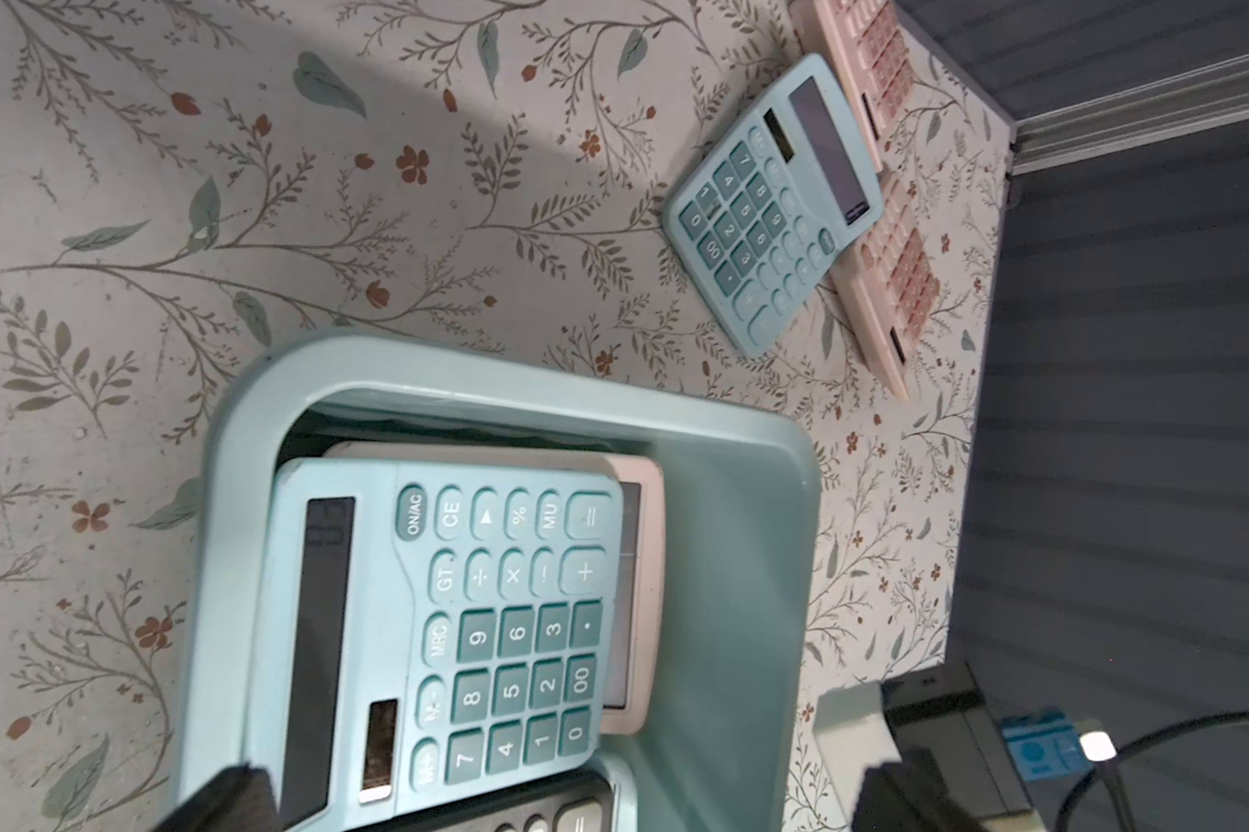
[request] need width of the light blue calculator at pixel 781,196
[reply] 15.2 centimetres
[request] Which object, the pink calculator at pixel 885,283 or the light blue calculator at pixel 781,196, has more distance to the camera?
[reply] the pink calculator
